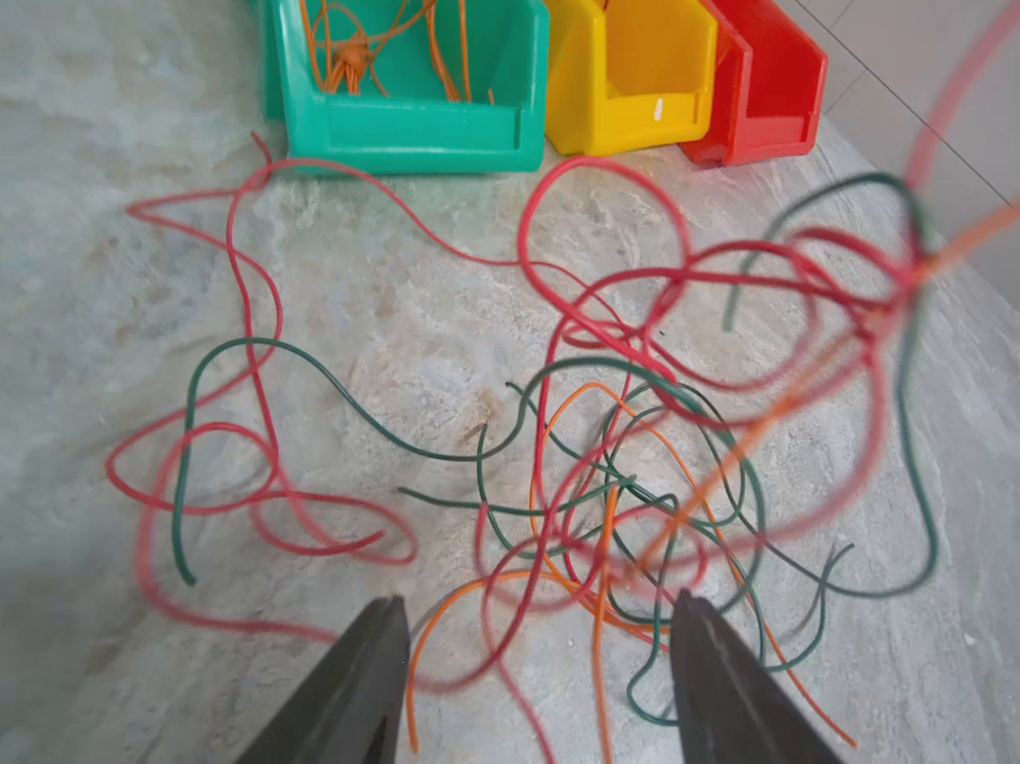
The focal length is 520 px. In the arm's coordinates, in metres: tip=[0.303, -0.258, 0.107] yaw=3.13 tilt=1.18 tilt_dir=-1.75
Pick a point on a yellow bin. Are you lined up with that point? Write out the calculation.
Yellow bin: pixel (632, 67)
Spot straight below the gripper: (431, 677)
Error right in the picture ≈ 0.091 m
Error up in the picture ≈ 0.351 m
Picture right, in the arm's axes = (cos(yaw), sin(yaw)) = (cos(3.13), sin(3.13)) = (-1.000, 0.012)
Picture up, in the arm's axes = (-sin(yaw), cos(yaw)) = (-0.012, -1.000)
Move = error right * picture right + error up * picture up = 0.091 * (-1.000, 0.012) + 0.351 * (-0.012, -1.000) = (-0.095, -0.350) m
Target = tip + move = (0.303, -0.258) + (-0.095, -0.350) = (0.208, -0.608) m
Length of the move = sqrt((-0.095)^2 + (-0.350)^2) = 0.363 m
Lined up (within 0.02 m)? 0.363 >= 0.02, so no
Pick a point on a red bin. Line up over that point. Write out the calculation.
Red bin: pixel (772, 60)
Spot straight below the gripper: (431, 677)
Error right in the picture ≈ 0.206 m
Error up in the picture ≈ 0.393 m
Picture right, in the arm's axes = (cos(yaw), sin(yaw)) = (cos(3.13), sin(3.13)) = (-1.000, 0.012)
Picture up, in the arm's axes = (-sin(yaw), cos(yaw)) = (-0.012, -1.000)
Move = error right * picture right + error up * picture up = 0.206 * (-1.000, 0.012) + 0.393 * (-0.012, -1.000) = (-0.211, -0.391) m
Target = tip + move = (0.303, -0.258) + (-0.211, -0.391) = (0.092, -0.649) m
Length of the move = sqrt((-0.211)^2 + (-0.391)^2) = 0.444 m
Lined up before the move (within 0.02 m)? 0.444 >= 0.02, so no
